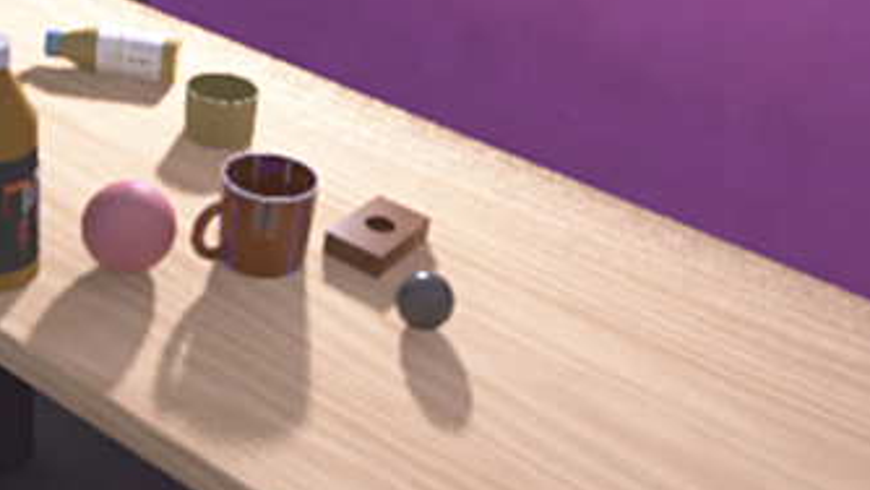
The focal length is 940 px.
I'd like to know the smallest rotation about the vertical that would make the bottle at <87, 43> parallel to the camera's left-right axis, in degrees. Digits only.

5

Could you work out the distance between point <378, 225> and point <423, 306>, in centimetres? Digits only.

13.1

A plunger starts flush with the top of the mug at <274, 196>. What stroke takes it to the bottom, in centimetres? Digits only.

6.7

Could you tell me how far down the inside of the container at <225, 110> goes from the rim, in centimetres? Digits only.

4.0

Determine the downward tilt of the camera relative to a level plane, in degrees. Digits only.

32

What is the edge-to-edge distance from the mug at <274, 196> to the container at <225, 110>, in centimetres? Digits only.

12.7

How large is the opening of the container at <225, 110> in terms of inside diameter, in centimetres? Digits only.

6.5

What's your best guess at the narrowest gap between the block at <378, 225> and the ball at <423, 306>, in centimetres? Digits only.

3.6

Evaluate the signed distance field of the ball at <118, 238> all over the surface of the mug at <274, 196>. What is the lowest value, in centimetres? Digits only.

1.2

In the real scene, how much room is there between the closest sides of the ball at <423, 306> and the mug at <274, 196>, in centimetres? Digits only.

8.0

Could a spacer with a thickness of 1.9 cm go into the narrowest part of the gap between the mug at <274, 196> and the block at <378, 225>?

No

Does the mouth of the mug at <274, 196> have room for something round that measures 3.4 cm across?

Yes

